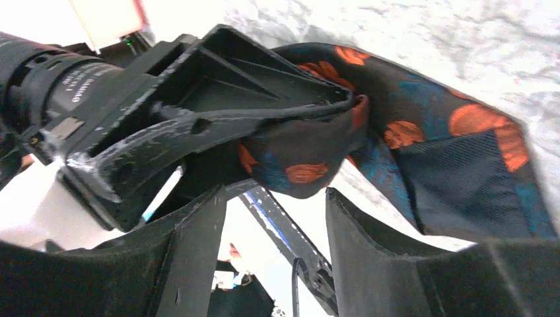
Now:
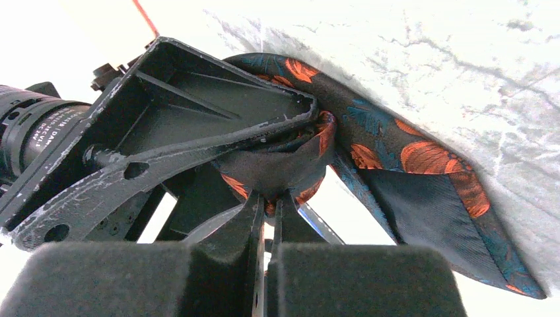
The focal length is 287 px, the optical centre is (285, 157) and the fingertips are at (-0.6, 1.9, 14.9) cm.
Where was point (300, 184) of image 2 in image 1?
[331, 158]
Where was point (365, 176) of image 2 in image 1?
[396, 154]
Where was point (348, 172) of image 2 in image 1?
[374, 156]
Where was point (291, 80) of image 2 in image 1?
[338, 65]
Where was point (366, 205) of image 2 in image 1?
[389, 187]
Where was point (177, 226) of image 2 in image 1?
[186, 191]
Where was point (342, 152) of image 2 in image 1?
[375, 133]
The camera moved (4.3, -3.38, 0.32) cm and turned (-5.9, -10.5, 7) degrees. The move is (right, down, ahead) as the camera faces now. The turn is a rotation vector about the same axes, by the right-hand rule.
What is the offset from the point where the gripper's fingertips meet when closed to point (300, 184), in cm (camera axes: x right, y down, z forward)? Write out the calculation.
In image 1: (331, 158)
Lens distortion: small
With the camera's turn undone = (331, 158) rotated by (5.9, 10.5, -7) degrees = (386, 118)
Shift in x = 386 - 300 = 86 px
Pixels from centre = 386 - 285 = 101 px
Depth = (focal length * move right - pixels from centre * move ahead) / shift = (287 * 4.3 - 101 * 0.32) / 86 = (1234.1 - 32.32) / 86 = 1201.78 / 86 = 14.0 cm
Right of the camera = (x - centre x) * depth / focal length = (300 - 285) * 14.0 / 287 = 0.7 cm
Down from the camera = (y - centre y) * depth / focal length = (184 - 157) * 14.0 / 287 = 1.3 cm
Offset = (right, down, depth) - fingertips = (0.7, 1.3, 14.0) - (-0.6, 1.9, 14.9) = (1.3, -0.6, -0.9) cm
Between the fingers? maybe
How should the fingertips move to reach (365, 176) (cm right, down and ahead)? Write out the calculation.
In image 1: (396, 154)
Lens distortion: small
With the camera's turn undone = (396, 154) rotated by (5.9, 10.5, -7) degrees = (460, 104)
Shift in x = 460 - 365 = 95 px
Pixels from centre = 460 - 285 = 175 px
Depth = (focal length * move right - pixels from centre * move ahead) / shift = (287 * 4.3 - 175 * 0.32) / 95 = (1234.1 - 56) / 95 = 1178.1 / 95 = 12.4 cm
Right of the camera = (x - centre x) * depth / focal length = (365 - 285) * 12.4 / 287 = 3.5 cm
Down from the camera = (y - centre y) * depth / focal length = (176 - 157) * 12.4 / 287 = 0.8 cm
Offset = (right, down, depth) - fingertips = (3.5, 0.8, 12.4) - (-0.6, 1.9, 14.9) = (4.1, -1.1, -2.5) cm
Between the fingers? no
